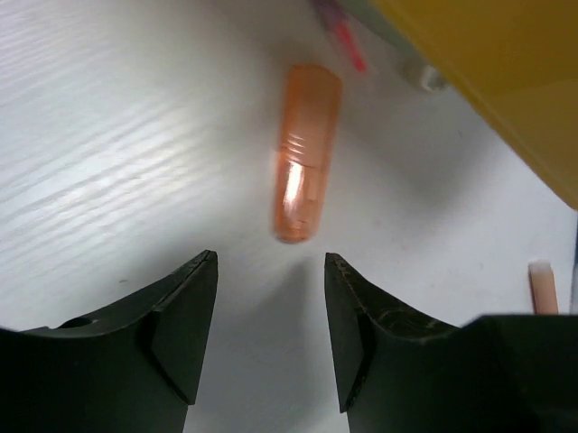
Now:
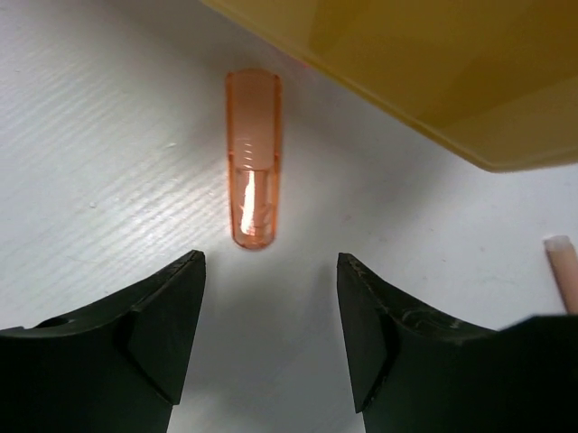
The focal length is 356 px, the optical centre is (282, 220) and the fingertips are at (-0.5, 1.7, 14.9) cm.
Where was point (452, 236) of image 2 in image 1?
[459, 251]
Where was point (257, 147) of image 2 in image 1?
[310, 143]
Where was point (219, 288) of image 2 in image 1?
[248, 281]
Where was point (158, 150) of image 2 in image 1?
[210, 129]
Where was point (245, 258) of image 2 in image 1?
[282, 251]
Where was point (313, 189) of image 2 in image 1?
[353, 192]
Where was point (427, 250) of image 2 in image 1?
[437, 261]
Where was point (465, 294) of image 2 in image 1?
[461, 303]
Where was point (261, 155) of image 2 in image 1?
[312, 151]
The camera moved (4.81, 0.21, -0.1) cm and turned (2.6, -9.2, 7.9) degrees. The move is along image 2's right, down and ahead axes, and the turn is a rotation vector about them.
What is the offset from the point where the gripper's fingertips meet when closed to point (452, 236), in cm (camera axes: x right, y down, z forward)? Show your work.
Same point in image 1: (459, 251)
Lens distortion: small
Without the rotation = (459, 251) rotated by (-2.6, 9.2, -7.9) degrees = (542, 240)
Disparity in x = 542 - 452 = 90 px
Pixels from centre = 542 - 282 = 260 px
Depth = (focal length × move right - pixels from centre × move ahead) / disparity = (356 × 4.81 - 260 × (-0.1)) / 90 = (1712.36 - (-26)) / 90 = 1738.36 / 90 = 19.3 cm
Right of the camera = (x - centre x) × depth / focal length = (452 - 282) × 19.3 / 356 = 9.2 cm
Down from the camera = (y - centre y) × depth / focal length = (236 - 220) × 19.3 / 356 = 0.9 cm
Offset = (right, down, depth) - fingertips = (9.2, 0.9, 19.3) - (-0.5, 1.7, 14.9) = (9.7, -0.8, 4.4) cm
Between the fingers? no
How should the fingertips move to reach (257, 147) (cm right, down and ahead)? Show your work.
Same point in image 1: (310, 143)
Lens distortion: small
Without the rotation = (310, 143) rotated by (-2.6, 9.2, -7.9) degrees = (358, 151)
Disparity in x = 358 - 257 = 101 px
Pixels from centre = 358 - 282 = 76 px
Depth = (focal length × move right - pixels from centre × move ahead) / disparity = (356 × 4.81 - 76 × (-0.1)) / 101 = (1712.36 - (-7.6)) / 101 = 1719.96 / 101 = 17.0 cm
Right of the camera = (x - centre x) × depth / focal length = (257 - 282) × 17.0 / 356 = -1.2 cm
Down from the camera = (y - centre y) × depth / focal length = (147 - 220) × 17.0 / 356 = -3.5 cm
Offset = (right, down, depth) - fingertips = (-1.2, -3.5, 17.0) - (-0.5, 1.7, 14.9) = (-0.7, -5.2, 2.1) cm
Between the fingers? no
